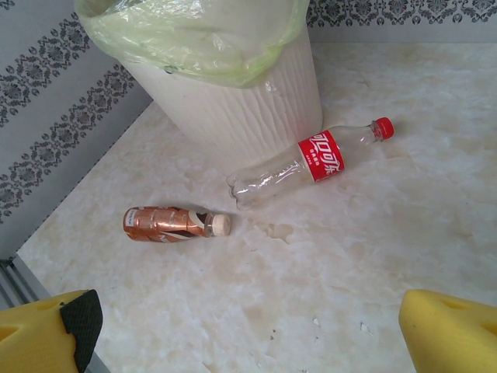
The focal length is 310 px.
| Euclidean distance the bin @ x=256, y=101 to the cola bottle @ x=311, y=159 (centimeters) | 11 |
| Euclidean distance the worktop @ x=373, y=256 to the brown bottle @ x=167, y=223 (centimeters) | 28 |
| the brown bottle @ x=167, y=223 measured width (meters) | 0.05 |
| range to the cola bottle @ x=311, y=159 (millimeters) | 414 |
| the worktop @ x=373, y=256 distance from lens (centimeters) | 36 |
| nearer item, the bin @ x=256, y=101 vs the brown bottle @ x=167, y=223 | bin |
